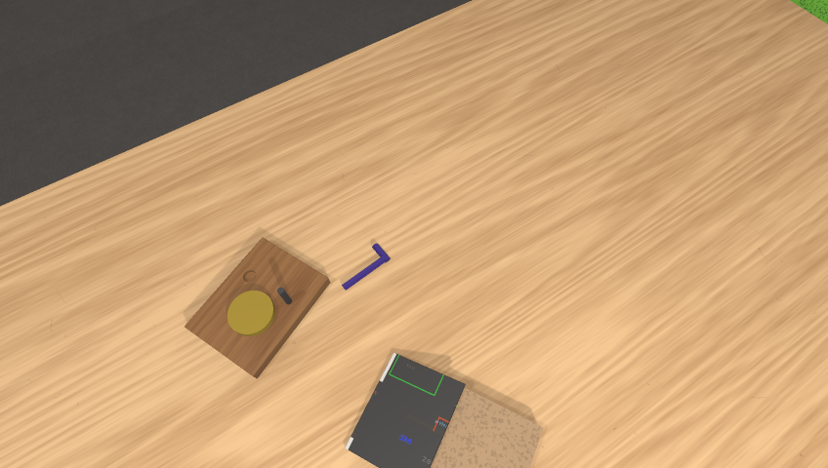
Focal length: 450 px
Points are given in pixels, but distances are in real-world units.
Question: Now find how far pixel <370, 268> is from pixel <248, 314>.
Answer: 12 centimetres

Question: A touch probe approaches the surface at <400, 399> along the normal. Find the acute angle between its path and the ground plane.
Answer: 75 degrees

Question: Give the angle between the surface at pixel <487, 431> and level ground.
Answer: 0 degrees

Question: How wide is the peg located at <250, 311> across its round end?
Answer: 4 centimetres

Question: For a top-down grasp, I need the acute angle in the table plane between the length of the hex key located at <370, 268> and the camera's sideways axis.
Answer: 39 degrees

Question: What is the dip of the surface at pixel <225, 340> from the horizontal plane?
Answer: 0 degrees

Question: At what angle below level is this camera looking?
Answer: 63 degrees

